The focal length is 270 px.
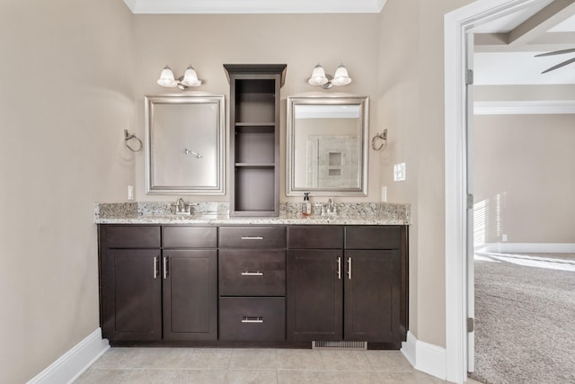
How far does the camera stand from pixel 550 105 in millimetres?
4855

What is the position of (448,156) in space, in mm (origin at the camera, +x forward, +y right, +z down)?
(1669, 979, -218)

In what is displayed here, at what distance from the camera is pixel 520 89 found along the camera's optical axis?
15.1ft

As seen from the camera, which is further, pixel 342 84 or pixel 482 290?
pixel 482 290

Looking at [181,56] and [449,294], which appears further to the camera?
[181,56]

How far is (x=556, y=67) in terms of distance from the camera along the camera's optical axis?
10.9 feet

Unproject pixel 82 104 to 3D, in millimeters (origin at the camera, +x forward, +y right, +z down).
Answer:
(1827, -1364, -579)

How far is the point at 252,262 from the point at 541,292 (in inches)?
129

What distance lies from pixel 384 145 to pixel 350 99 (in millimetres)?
511

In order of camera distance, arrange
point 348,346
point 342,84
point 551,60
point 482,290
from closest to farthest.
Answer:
point 348,346
point 342,84
point 482,290
point 551,60

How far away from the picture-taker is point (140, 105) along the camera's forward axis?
2486 mm

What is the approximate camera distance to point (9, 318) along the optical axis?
4.32ft

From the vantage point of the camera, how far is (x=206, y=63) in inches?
98.1

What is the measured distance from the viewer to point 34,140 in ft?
4.81

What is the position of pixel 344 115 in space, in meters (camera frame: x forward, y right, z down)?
(2.48, 0.51, -0.69)

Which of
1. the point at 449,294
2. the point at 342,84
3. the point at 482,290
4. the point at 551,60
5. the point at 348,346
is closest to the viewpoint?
the point at 449,294

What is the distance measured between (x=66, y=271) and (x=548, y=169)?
6.96 metres

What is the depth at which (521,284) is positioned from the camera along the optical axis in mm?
3262

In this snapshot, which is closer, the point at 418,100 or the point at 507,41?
the point at 418,100

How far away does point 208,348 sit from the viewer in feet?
6.57

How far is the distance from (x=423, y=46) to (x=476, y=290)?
273 cm

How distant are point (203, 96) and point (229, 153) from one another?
0.59 metres

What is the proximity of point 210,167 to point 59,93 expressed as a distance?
1.14 meters
